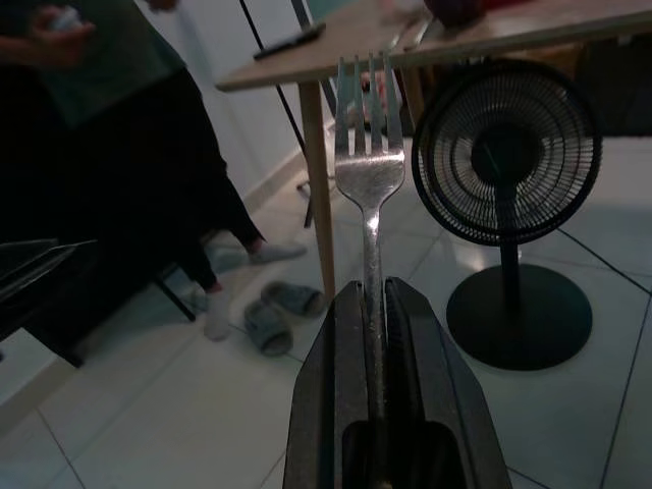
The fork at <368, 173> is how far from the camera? 12.6 cm
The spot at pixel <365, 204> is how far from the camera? 12.1 cm
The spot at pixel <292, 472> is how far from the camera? 6.3 cm
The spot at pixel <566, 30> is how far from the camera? 44.8 cm
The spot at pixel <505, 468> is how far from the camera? 6.2 cm
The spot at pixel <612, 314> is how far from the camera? 87.5 cm
